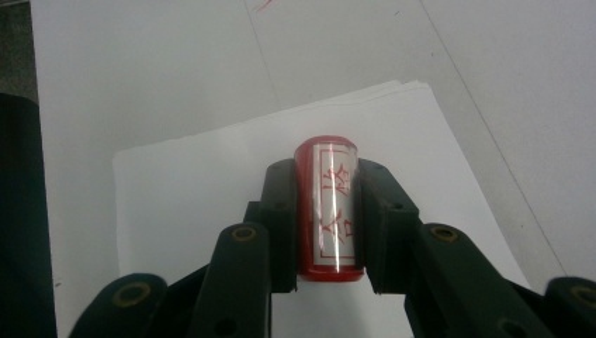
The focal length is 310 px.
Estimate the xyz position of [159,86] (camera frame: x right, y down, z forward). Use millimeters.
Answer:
(-65, -39, 144)

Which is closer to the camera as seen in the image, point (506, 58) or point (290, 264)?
point (290, 264)

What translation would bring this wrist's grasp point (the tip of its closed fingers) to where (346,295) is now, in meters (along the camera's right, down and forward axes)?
(0.010, 0.043, 0.007)

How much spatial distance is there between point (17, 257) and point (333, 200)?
0.184 meters

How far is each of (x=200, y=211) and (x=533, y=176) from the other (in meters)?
0.149

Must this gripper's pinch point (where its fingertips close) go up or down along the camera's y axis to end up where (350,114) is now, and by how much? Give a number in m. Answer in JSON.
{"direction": "up", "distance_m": 0.032}

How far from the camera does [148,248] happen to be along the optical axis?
123 mm

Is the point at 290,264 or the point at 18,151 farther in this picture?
the point at 18,151

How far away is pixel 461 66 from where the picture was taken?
153 millimetres

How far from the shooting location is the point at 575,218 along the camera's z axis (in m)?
0.132

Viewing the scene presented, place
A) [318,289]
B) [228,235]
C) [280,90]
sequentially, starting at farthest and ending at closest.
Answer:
[280,90]
[318,289]
[228,235]

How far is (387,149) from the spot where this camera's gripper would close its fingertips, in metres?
0.043

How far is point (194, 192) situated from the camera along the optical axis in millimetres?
130

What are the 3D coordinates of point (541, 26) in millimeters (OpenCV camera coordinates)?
(131, -76, 162)

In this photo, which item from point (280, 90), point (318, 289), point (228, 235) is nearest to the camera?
point (228, 235)

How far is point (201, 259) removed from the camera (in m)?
0.122

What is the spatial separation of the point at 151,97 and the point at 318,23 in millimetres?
91

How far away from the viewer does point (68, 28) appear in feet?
0.496

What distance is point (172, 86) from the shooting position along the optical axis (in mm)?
145

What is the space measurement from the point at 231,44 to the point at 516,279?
166mm

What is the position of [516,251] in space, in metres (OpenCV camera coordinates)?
(0.092, 0.035, 0.128)

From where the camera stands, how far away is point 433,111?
0.474ft

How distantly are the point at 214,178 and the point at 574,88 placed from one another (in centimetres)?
18.1

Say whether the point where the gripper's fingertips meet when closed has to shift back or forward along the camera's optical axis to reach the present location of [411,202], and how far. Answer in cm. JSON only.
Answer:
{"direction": "back", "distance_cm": 3.5}

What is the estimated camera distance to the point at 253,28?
15.6 cm

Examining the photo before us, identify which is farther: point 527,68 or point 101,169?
point 527,68

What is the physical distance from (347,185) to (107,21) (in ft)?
0.491
